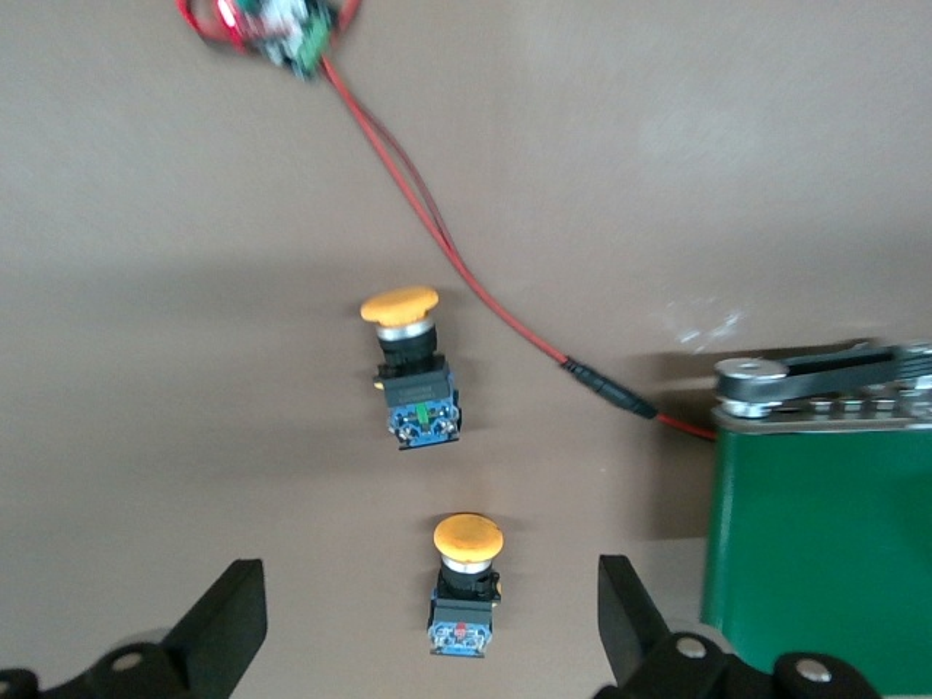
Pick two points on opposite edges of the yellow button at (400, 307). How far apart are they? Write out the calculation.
Actual span: about 3.7 cm
Opposite edges: (361, 315), (437, 300)
Apparent span = sqrt((437 - 361)^2 + (315 - 300)^2) = 77 px
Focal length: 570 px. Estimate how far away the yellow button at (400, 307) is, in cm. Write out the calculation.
Distance from the camera = focal length * actual span / apparent span = 570 * 3.7 / 77 = 27.4 cm
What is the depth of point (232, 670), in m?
0.128
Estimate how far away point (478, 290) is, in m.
0.298
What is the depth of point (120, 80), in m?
0.267
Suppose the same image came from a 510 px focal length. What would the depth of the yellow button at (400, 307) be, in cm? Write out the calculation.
Distance from the camera = focal length * actual span / apparent span = 510 * 3.7 / 77 = 24.5 cm
